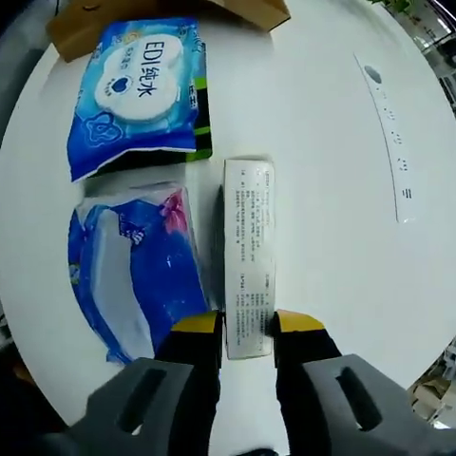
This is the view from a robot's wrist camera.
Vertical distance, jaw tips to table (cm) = 4.0
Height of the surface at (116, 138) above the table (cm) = 3.7
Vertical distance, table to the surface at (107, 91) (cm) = 4.1
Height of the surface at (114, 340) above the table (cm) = 5.9
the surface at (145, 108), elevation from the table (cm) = 3.7
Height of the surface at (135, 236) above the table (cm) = 5.3
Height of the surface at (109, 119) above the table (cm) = 3.9
